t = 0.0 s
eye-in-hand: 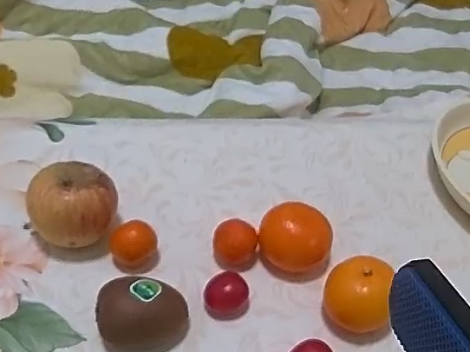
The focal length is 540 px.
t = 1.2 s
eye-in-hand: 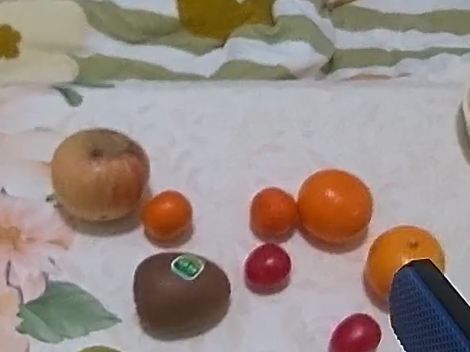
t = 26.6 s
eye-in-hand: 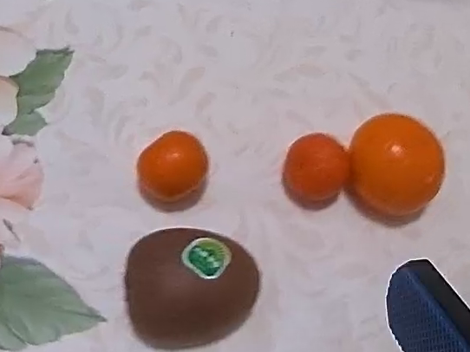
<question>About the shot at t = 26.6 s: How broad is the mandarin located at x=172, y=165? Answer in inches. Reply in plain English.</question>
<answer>Edge to edge, the mandarin located at x=172, y=165 spans 1.5 inches.</answer>
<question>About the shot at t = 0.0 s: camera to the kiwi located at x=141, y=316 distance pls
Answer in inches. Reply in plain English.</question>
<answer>The camera sees the kiwi located at x=141, y=316 at a depth of 13.1 inches.</answer>
